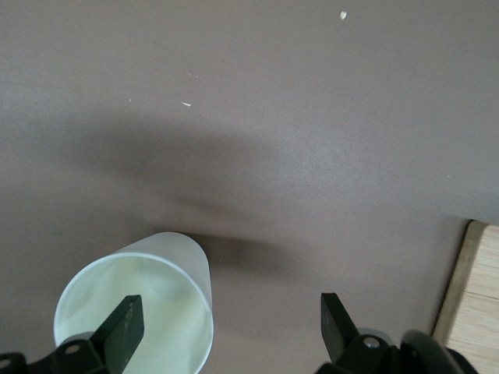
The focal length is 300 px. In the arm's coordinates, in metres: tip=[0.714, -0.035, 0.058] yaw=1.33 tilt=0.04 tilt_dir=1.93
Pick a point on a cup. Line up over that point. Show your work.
Cup: at (104, 280)
Spot straight below the gripper: (233, 261)
Error right in the image ~ -0.072 m
Error up in the image ~ 0.007 m (measured parallel to the ground, though from here the point appears below the landing spot)
Image right, in the arm's axes = (cos(yaw), sin(yaw)) = (cos(1.33), sin(1.33)) = (0.238, 0.971)
Image up, in the arm's axes = (-sin(yaw), cos(yaw)) = (-0.971, 0.238)
Move = error right * image right + error up * image up = -0.072 * (0.238, 0.971) + 0.007 * (-0.971, 0.238) = (-0.024, -0.068) m
Target = tip + move = (0.714, -0.035) + (-0.024, -0.068) = (0.690, -0.103) m
Length of the move = sqrt((-0.024)**2 + (-0.068)**2) = 0.072 m
Lined up before the move (within 0.02 m)? 0.072 >= 0.02, so no
